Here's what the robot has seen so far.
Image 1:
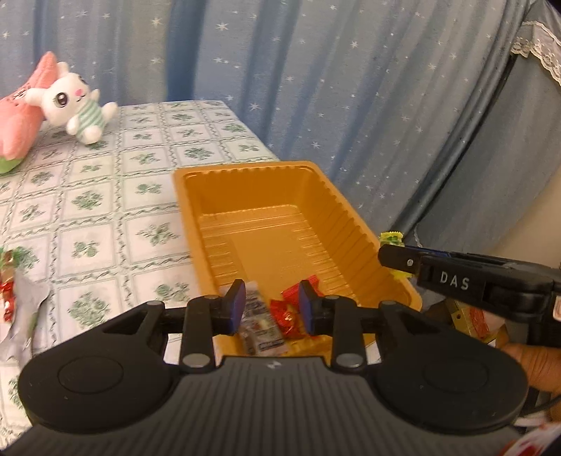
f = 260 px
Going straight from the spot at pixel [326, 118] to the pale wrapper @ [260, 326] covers 73 cm.
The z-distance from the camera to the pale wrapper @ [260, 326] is 23 cm.
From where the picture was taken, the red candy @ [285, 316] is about 25 cm away.
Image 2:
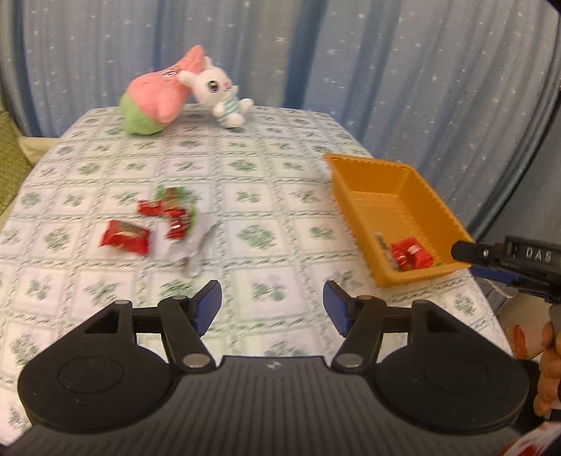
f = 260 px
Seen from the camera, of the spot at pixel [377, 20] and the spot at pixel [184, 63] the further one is the spot at pixel [377, 20].
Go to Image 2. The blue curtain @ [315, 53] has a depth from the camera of 72 cm.
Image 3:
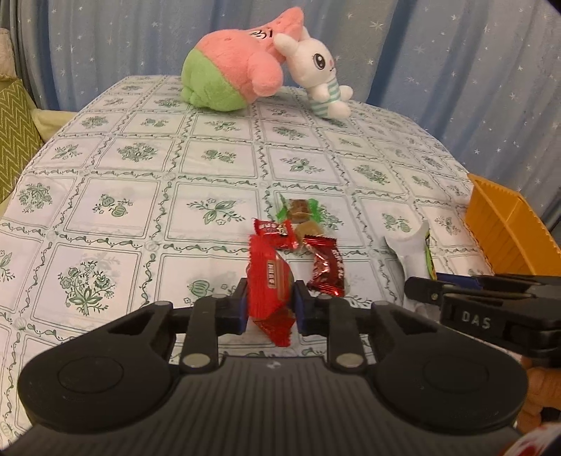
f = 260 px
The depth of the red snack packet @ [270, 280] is 13 cm.
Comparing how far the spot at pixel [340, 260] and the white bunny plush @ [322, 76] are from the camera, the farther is the white bunny plush @ [322, 76].
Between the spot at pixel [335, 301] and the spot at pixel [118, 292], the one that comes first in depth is the spot at pixel [335, 301].
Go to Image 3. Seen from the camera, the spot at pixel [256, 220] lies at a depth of 21 cm.
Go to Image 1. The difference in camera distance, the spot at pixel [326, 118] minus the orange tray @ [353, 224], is 47 cm.
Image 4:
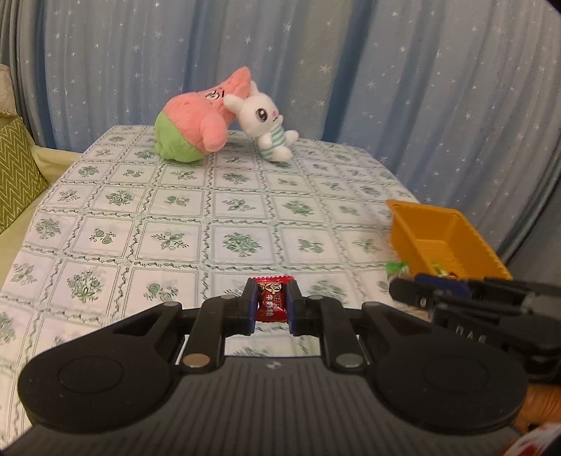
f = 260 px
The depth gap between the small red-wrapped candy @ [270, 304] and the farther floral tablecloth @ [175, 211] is 24 cm.
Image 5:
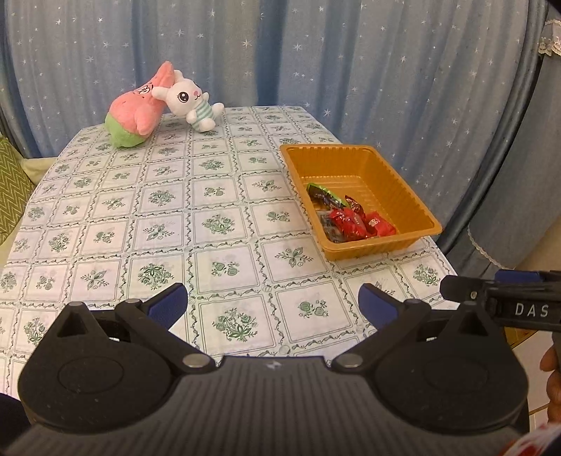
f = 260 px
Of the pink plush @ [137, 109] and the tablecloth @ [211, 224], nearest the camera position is the tablecloth.
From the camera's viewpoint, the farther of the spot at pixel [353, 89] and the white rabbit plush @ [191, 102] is the spot at pixel [353, 89].
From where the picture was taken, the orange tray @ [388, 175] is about 46 cm away.
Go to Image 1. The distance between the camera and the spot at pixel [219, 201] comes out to 35 cm.
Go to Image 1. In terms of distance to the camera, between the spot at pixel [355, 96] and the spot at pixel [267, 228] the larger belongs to the spot at pixel [355, 96].
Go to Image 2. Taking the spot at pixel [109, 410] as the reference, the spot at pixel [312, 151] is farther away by 53 cm.
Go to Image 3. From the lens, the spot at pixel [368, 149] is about 39 cm away.
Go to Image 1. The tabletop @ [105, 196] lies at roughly 32 cm from the camera.
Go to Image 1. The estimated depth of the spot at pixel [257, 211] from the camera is 38 cm.
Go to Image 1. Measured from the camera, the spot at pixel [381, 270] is 28 cm away.
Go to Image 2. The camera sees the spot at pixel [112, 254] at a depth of 29 cm.
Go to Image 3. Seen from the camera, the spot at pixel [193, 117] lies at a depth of 35 cm.
